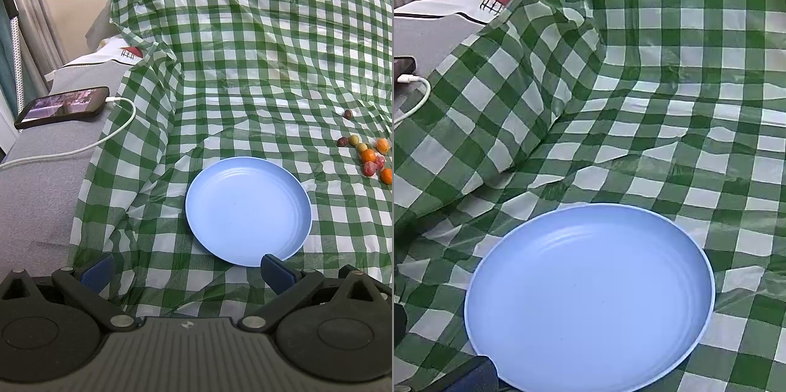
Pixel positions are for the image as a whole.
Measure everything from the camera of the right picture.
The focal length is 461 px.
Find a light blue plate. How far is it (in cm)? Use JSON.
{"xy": [553, 372], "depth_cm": 32.7}
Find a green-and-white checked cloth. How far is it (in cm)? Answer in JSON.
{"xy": [775, 90], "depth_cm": 58.6}
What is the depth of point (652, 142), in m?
0.534
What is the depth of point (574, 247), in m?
0.411
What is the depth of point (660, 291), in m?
0.372
